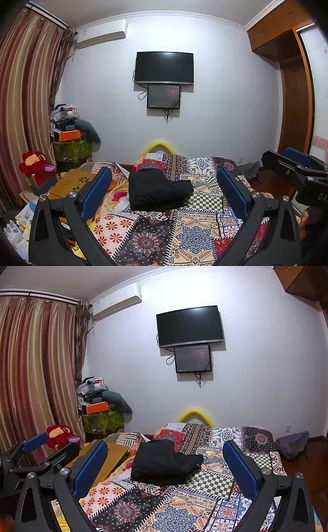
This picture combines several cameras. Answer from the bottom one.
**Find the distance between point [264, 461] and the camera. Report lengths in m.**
0.524 m

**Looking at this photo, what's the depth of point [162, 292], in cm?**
140.5 cm

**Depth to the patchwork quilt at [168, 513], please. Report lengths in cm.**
31.2 cm

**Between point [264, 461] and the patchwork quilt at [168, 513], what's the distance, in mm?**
552 mm

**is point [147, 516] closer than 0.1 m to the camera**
no

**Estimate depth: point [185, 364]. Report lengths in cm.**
145.4 cm

